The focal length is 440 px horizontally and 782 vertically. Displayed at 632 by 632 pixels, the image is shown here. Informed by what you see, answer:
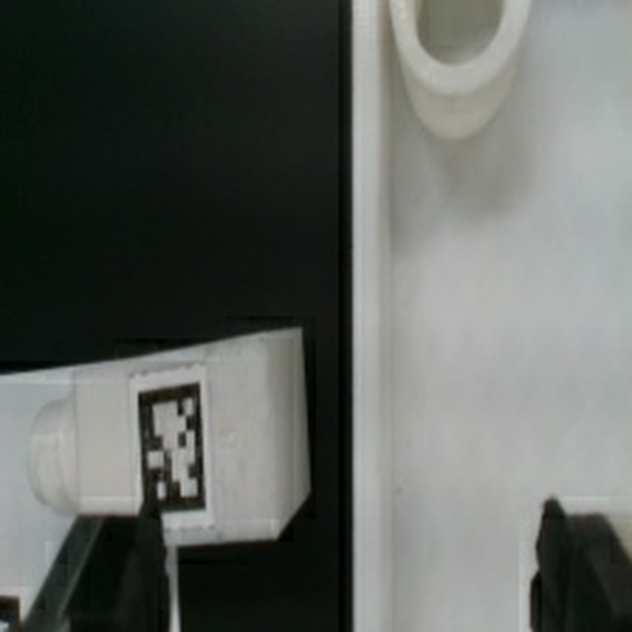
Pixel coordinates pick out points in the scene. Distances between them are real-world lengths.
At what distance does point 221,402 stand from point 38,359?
0.101m

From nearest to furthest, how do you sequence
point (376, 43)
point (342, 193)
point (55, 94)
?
1. point (376, 43)
2. point (342, 193)
3. point (55, 94)

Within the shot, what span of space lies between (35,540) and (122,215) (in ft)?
0.265

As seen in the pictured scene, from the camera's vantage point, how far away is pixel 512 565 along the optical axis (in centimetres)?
12.4

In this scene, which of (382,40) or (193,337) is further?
(193,337)

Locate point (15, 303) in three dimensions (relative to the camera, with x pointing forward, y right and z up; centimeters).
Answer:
(17.9, -12.2, 0.2)

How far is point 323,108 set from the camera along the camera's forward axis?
0.143 m

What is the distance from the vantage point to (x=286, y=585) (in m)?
0.145

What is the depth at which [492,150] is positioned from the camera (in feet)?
0.415

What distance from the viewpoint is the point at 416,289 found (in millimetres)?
132

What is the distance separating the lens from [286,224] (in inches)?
5.74

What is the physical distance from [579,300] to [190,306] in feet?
0.395

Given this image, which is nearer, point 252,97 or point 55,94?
point 252,97

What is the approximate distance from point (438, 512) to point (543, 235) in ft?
0.172

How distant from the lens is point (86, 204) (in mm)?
169

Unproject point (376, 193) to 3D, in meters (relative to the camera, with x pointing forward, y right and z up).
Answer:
(0.108, 0.014, 0.016)

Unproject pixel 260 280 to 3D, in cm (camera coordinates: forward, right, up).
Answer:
(14.8, -2.0, 0.6)

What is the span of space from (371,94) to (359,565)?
6.5 cm

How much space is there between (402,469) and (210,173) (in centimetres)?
8.5

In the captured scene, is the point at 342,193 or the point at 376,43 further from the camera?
the point at 342,193

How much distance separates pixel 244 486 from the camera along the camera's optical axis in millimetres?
117

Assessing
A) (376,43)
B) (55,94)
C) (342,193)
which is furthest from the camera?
(55,94)

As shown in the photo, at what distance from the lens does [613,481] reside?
11.7cm
